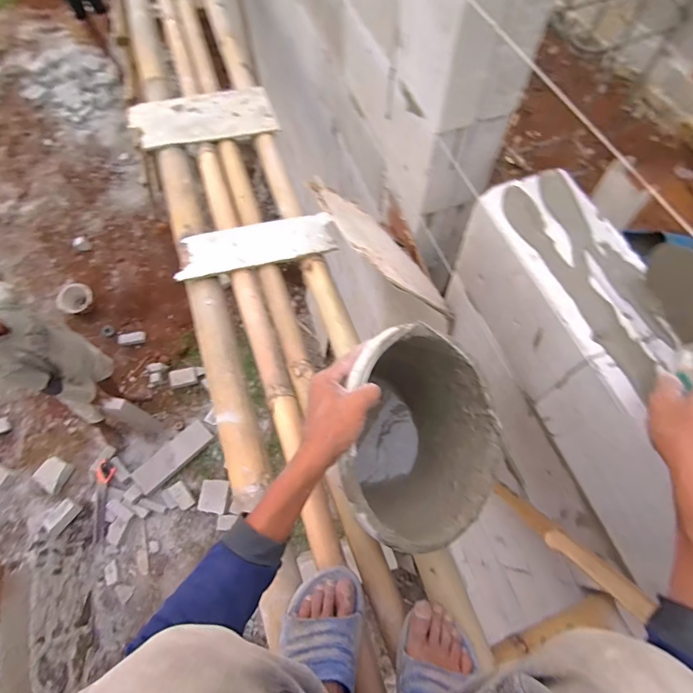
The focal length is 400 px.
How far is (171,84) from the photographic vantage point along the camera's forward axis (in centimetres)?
125.6

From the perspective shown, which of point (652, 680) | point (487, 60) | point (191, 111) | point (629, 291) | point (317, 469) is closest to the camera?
point (652, 680)

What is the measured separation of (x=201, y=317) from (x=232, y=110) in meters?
0.687

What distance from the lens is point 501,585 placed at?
44.82 inches

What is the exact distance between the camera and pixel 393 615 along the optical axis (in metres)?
0.618

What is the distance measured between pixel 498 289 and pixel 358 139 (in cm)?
69.8

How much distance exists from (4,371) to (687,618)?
2.733m

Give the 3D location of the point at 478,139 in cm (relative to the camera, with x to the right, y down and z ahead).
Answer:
(24.6, -38.6, 74.3)

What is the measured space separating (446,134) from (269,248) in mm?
452

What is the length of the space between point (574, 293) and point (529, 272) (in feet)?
0.214

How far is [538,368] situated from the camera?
630 mm

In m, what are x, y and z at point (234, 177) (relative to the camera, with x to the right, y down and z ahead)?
(-0.292, -0.439, 1.035)

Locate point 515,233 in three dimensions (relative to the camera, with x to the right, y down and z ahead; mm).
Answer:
(248, -166, 586)

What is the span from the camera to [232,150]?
106.5 cm

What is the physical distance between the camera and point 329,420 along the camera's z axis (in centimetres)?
44.1

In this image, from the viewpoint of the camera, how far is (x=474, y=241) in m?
0.691

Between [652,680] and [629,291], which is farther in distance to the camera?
[629,291]

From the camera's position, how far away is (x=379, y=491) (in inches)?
25.97

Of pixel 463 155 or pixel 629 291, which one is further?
pixel 463 155

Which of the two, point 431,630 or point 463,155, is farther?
point 463,155

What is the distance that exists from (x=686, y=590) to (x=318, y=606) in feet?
1.466

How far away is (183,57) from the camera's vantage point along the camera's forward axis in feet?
4.119

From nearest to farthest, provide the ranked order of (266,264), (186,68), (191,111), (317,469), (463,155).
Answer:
1. (317,469)
2. (463,155)
3. (266,264)
4. (191,111)
5. (186,68)
